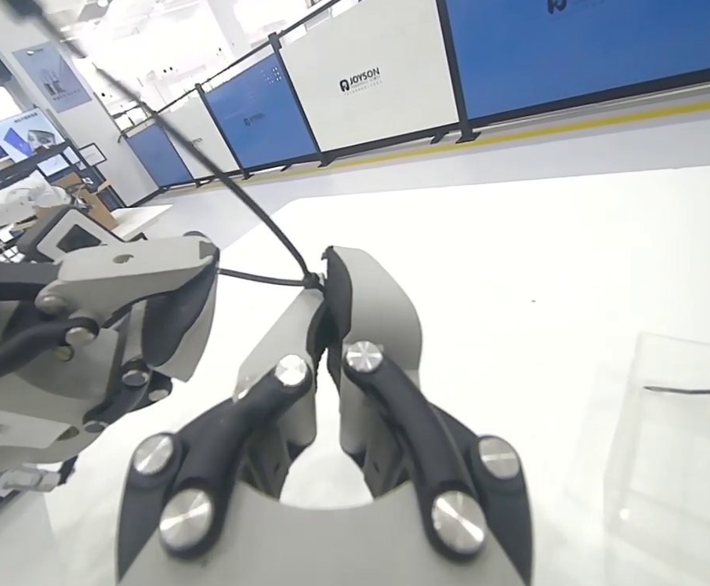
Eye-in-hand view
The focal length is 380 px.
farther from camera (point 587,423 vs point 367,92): point 367,92
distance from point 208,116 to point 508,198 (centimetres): 365
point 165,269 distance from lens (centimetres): 11
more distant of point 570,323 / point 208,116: point 208,116
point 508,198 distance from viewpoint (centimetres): 44
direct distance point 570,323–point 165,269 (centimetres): 28
